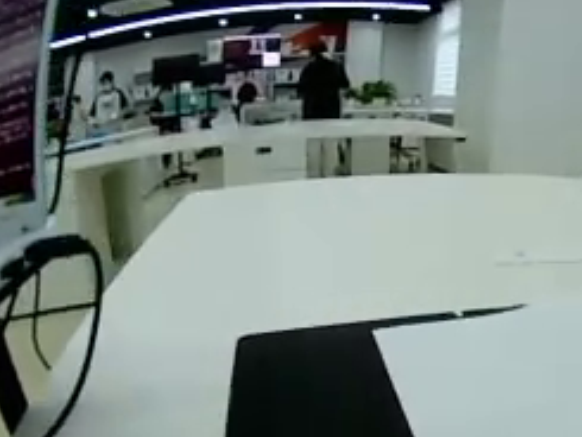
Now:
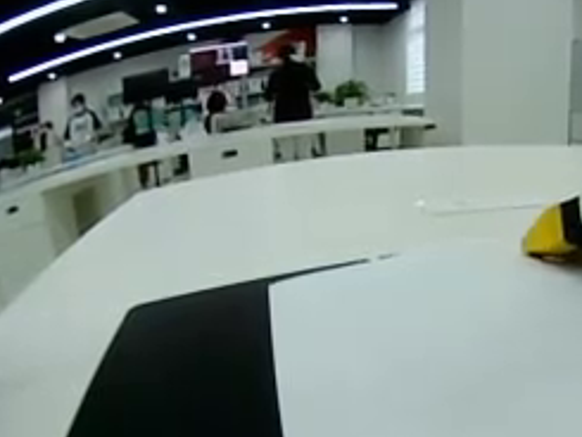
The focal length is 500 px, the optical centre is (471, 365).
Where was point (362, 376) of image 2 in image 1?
[481, 430]
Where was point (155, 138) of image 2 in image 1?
[181, 123]
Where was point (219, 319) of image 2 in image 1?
[335, 359]
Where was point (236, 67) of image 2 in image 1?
[268, 59]
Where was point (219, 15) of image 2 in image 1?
[253, 3]
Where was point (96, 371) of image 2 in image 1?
[227, 401]
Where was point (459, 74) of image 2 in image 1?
[492, 89]
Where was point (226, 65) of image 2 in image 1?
[259, 55]
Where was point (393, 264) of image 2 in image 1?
[478, 321]
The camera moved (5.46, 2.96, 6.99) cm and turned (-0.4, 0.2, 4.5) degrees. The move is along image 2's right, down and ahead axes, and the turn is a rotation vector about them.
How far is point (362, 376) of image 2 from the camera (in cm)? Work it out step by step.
Same point in image 1: (481, 430)
Lens distortion: small
With the camera's turn undone = (481, 430) rotated by (0.4, -0.2, -4.5) degrees = (484, 426)
Disparity in x = 484 - 362 = 122 px
Pixels from centre = 484 - 471 = 13 px
Depth = (focal length × move right - pixels from centre × move ahead) / disparity = (500 × 5.46 - 13 × 6.99) / 122 = (2730 - 90.87) / 122 = 2639.13 / 122 = 21.6 cm
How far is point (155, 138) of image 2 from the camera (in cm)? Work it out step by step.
Same point in image 1: (181, 123)
Lens distortion: too large to triangulate
Depth by eye ≈ 432.6 cm
